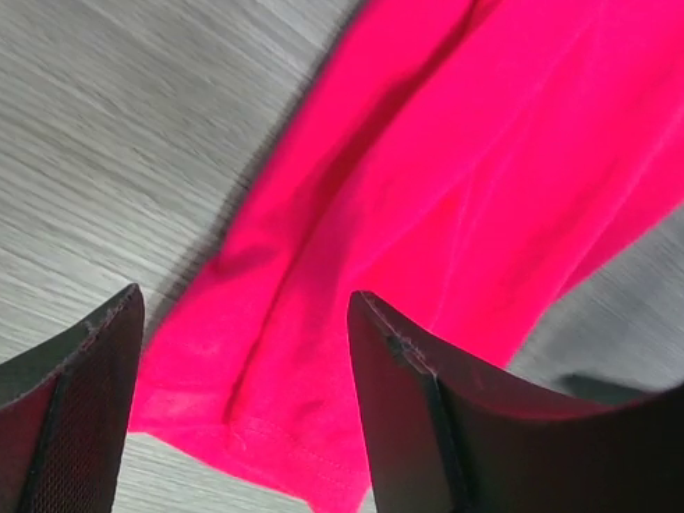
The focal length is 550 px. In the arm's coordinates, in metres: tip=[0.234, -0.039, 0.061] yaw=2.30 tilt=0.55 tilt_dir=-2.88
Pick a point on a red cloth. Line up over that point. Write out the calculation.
Red cloth: pixel (500, 126)
Going straight down, the gripper lands at: (212, 232)
Gap right in the picture: about 0.101 m
Gap up in the picture: about 0.037 m
Picture right, in the arm's axes = (cos(yaw), sin(yaw)) = (cos(2.30), sin(2.30)) = (-0.666, 0.746)
Picture up, in the arm's axes = (-sin(yaw), cos(yaw)) = (-0.746, -0.666)
Move = gap right * picture right + gap up * picture up = 0.101 * (-0.666, 0.746) + 0.037 * (-0.746, -0.666) = (-0.095, 0.051) m
Goal = tip + move = (0.234, -0.039) + (-0.095, 0.051) = (0.139, 0.012) m
Distance to move = sqrt((-0.095)^2 + 0.051^2) = 0.108 m
Lined up before the move (within 0.02 m)? 0.108 >= 0.02, so no
